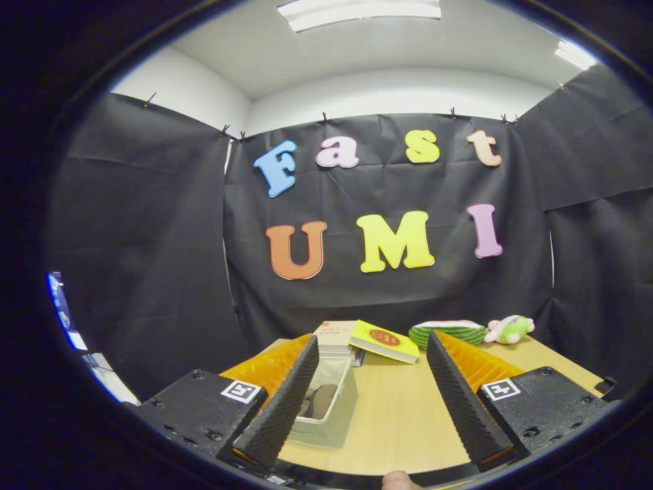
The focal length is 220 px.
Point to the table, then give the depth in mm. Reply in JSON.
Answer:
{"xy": [398, 415], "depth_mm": 372}

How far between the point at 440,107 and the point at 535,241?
115.8 cm

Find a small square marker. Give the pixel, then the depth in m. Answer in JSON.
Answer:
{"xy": [500, 388], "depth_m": 0.046}

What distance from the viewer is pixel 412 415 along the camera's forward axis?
0.358m

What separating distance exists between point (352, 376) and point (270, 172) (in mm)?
1253

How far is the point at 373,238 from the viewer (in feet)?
3.548

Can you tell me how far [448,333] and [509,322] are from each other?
0.847ft

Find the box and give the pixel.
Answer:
[320, 400]

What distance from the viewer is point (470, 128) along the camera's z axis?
0.982 m

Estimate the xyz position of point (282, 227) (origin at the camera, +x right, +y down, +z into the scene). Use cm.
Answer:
(-24.2, -10.8, 120.3)

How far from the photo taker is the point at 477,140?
37.53 inches

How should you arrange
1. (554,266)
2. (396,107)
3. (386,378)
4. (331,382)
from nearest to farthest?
(331,382), (386,378), (554,266), (396,107)

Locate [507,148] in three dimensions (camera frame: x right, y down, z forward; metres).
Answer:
(1.024, -0.701, 0.879)

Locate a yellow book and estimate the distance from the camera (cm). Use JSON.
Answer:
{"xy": [383, 342], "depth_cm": 70.5}

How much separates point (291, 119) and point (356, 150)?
69.2 centimetres

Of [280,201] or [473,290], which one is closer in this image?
[473,290]

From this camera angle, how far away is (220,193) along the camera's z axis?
1275 millimetres

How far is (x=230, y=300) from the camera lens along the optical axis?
3.833 feet

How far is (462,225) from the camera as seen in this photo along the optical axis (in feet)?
3.151

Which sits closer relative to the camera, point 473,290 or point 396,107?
point 473,290

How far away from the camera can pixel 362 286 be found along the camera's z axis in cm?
105.6
